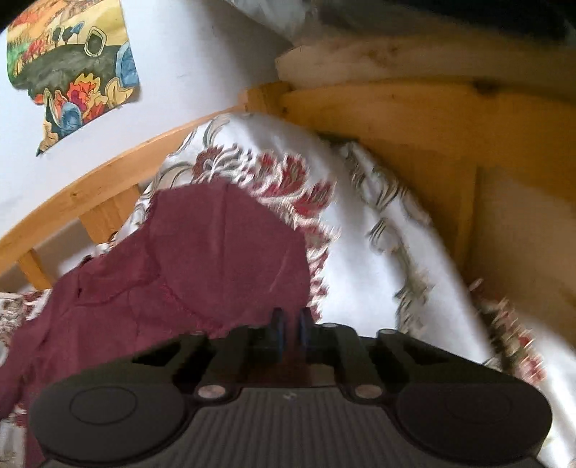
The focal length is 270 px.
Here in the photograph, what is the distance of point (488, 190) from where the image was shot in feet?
0.48

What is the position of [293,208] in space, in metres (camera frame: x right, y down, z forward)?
(0.002, -0.034, 0.217)

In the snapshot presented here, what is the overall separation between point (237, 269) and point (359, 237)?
9.9 centimetres

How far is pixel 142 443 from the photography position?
3.4cm

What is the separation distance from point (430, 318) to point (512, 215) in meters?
0.10

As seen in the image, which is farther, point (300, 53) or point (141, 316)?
point (300, 53)

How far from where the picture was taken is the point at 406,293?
0.547 feet

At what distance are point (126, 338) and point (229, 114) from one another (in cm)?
25.5

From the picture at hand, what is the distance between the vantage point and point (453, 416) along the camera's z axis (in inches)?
1.59

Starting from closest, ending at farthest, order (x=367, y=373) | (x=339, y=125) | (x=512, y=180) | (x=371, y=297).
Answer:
1. (x=367, y=373)
2. (x=512, y=180)
3. (x=371, y=297)
4. (x=339, y=125)

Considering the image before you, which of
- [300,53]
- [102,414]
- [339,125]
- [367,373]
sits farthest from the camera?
[300,53]

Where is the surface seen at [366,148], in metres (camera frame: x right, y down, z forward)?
(0.071, -0.096, 0.231)

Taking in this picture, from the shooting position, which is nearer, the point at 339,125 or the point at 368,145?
the point at 368,145

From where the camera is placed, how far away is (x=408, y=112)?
165 mm

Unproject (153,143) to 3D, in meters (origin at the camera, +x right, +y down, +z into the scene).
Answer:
(-0.206, -0.159, 0.337)

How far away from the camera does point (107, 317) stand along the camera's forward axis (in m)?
0.21

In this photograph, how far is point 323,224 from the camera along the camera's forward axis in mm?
213

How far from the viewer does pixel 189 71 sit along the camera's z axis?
358 millimetres

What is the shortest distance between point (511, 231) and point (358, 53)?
0.21m

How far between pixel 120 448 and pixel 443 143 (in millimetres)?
211

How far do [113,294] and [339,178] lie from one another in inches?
9.63

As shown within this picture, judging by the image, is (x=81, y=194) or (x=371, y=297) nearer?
(x=371, y=297)

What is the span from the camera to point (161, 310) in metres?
0.19
